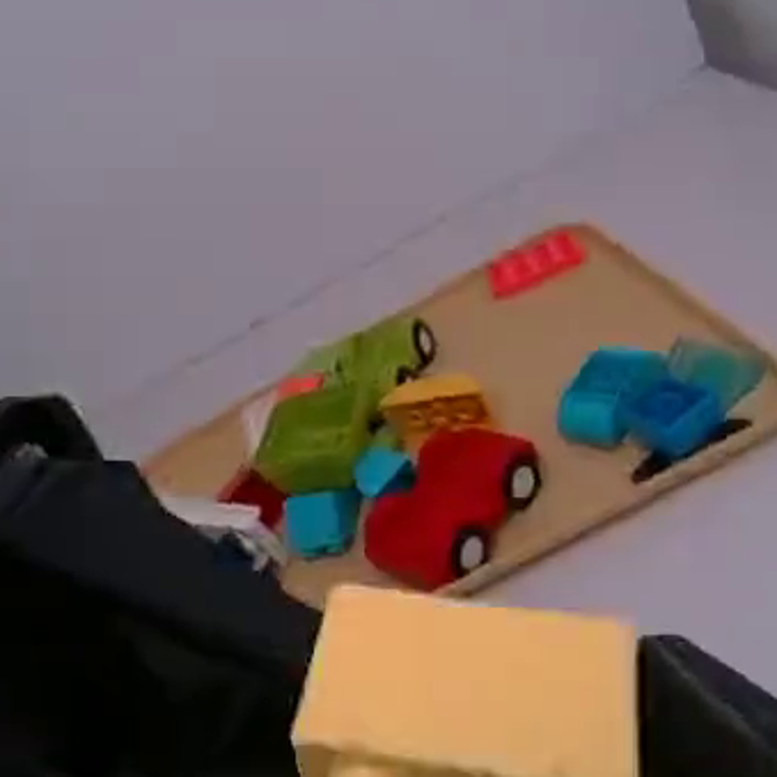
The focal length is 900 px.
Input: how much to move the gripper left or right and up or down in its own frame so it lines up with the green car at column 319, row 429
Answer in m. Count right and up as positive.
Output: (0.016, -0.200)
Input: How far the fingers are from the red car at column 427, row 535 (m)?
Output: 0.352
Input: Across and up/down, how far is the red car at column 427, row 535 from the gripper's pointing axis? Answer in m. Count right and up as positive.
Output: (0.065, -0.194)
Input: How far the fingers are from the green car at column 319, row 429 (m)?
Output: 0.446
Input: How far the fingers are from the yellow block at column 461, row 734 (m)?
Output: 0.019
